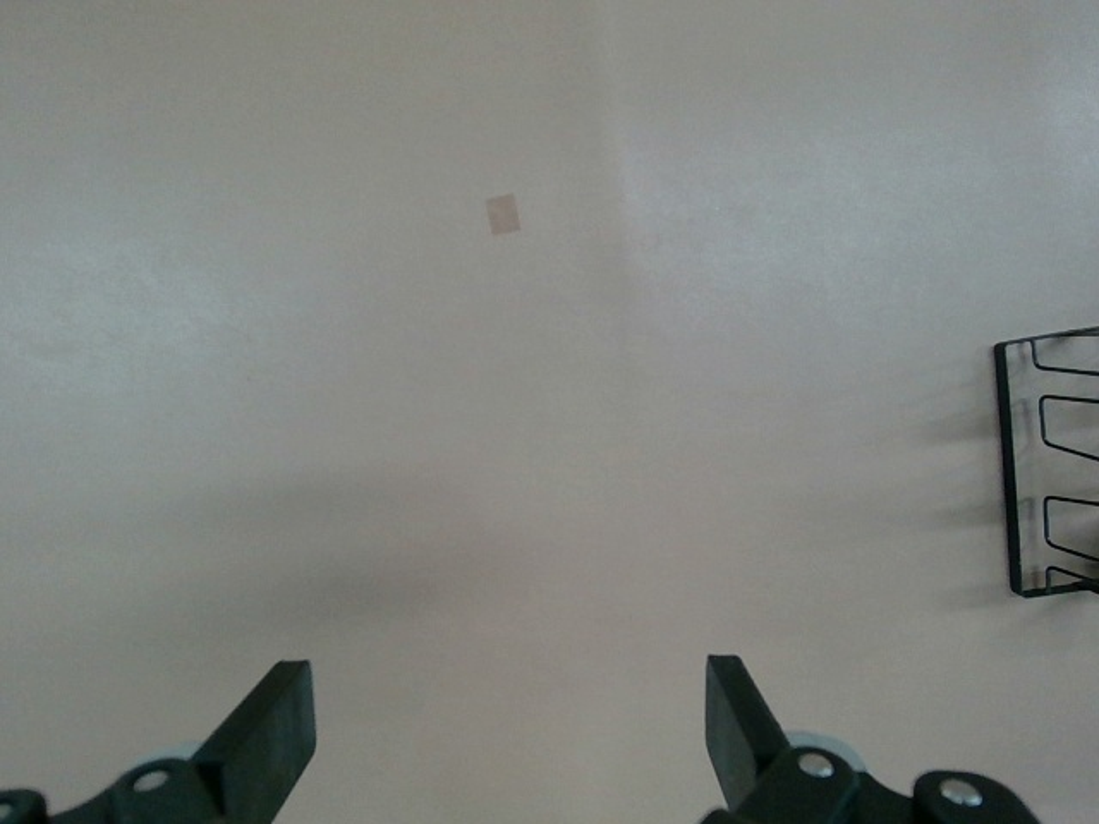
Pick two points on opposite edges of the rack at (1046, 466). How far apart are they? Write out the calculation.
Actual size ≈ 22.9 cm
Edges: (1045, 335), (1045, 594)
Size in pixels = 594 − 335 = 259 px
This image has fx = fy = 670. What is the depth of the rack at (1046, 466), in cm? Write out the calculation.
Distance from the camera = focal length × actual size ÷ size in pixels = 670 × 22.9 ÷ 259 = 59.2 cm
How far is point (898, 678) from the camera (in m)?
0.597
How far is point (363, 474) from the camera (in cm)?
56.7
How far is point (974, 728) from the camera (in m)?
0.603
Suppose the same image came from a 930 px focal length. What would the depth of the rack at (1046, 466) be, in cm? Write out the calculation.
Distance from the camera = focal length × actual size ÷ size in pixels = 930 × 22.9 ÷ 259 = 82.2 cm
